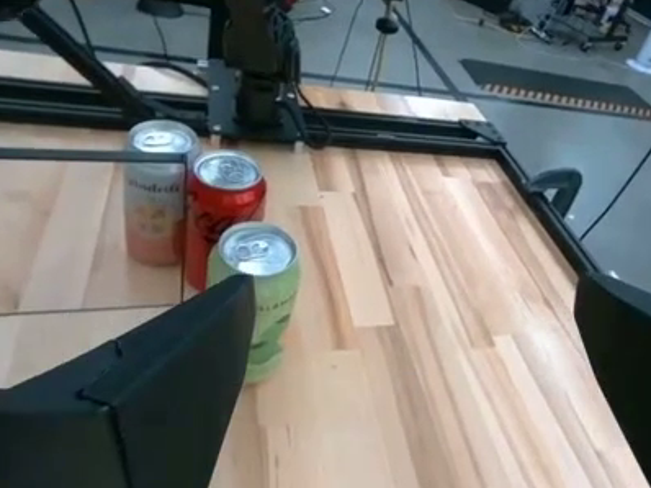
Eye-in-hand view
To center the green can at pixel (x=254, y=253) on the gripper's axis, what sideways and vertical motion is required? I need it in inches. 3.7 inches left / 4.1 inches down
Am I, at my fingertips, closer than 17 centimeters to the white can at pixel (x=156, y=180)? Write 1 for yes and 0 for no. 0
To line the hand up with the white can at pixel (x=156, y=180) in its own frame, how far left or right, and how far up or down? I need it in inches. 7.5 inches left / 3.1 inches down
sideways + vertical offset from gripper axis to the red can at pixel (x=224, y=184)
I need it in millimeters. 128 millimeters left / 78 millimeters down
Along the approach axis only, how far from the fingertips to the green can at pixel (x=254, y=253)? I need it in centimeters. approx. 23.4 centimeters
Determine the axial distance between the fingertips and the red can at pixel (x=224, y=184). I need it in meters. approx. 0.301 meters
